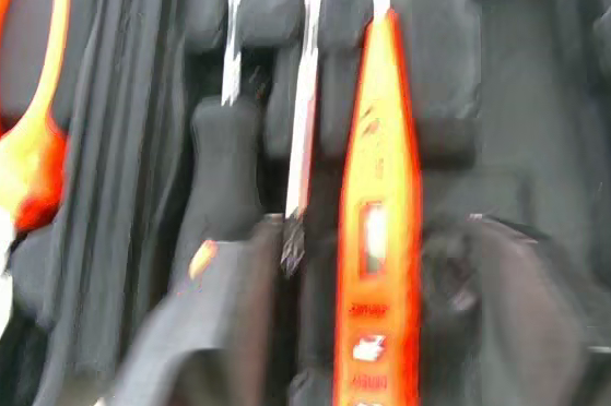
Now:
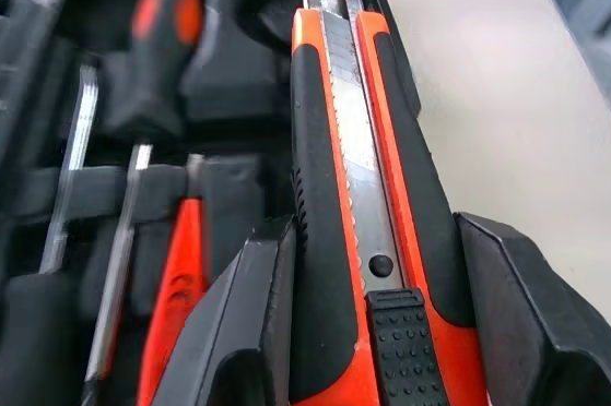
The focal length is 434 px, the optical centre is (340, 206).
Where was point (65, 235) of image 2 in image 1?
[242, 59]
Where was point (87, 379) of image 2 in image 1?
[288, 215]
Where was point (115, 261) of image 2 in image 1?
[301, 92]
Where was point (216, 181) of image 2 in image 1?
[417, 2]
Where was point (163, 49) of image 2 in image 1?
out of view
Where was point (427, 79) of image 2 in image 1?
out of view
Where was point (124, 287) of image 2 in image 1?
[312, 121]
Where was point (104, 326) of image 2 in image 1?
[296, 162]
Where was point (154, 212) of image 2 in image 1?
[343, 37]
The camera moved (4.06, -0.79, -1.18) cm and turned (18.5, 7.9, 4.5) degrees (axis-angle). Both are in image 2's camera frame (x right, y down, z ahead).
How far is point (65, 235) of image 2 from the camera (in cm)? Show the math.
Match in image 1: (242, 59)
Lens distortion: small
Corrected for the turn = (242, 59) rotated by (-18.5, -7.9, -4.5) degrees = (177, 212)
Parallax in x = 177 - 65 = 112 px
Pixels from centre = 177 - 340 = -163 px
Depth = (focal length * move right - pixels from centre * move ahead) / parallax = (434 * 4.06 - (-163) * (-1.18)) / 112 = (1762.04 - 192.34) / 112 = 1569.7 / 112 = 14.0 cm
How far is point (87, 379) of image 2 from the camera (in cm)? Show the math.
Match in image 1: (288, 215)
Lens distortion: small
Corrected for the turn = (288, 215) rotated by (-18.5, -7.9, -4.5) degrees = (227, 371)
Parallax in x = 227 - 87 = 140 px
Pixels from centre = 227 - 340 = -113 px
Depth = (focal length * move right - pixels from centre * move ahead) / parallax = (434 * 4.06 - (-113) * (-1.18)) / 140 = (1762.04 - 133.34) / 140 = 1628.7 / 140 = 11.6 cm
